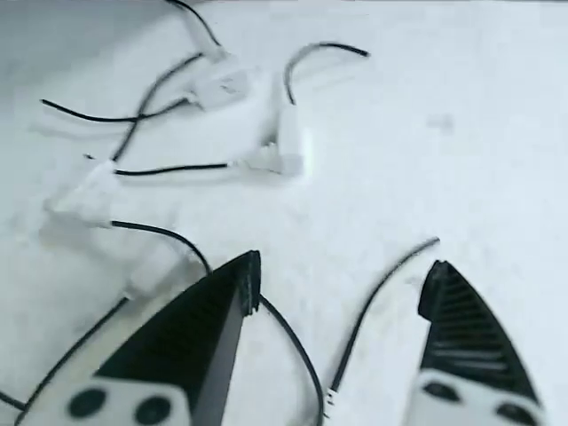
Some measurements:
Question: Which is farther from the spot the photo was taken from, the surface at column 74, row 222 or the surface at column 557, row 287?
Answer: surface at column 74, row 222

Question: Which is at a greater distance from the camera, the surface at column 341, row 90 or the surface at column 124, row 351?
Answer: surface at column 341, row 90

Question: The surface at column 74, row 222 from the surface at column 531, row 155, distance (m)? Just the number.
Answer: 0.356

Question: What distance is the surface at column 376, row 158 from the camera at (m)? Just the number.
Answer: 0.320

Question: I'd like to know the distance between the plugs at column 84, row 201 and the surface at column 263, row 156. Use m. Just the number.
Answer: 0.148

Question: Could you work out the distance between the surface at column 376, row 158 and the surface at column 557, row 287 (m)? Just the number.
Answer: 0.149

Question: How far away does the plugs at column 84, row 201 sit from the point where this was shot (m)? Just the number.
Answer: 0.322

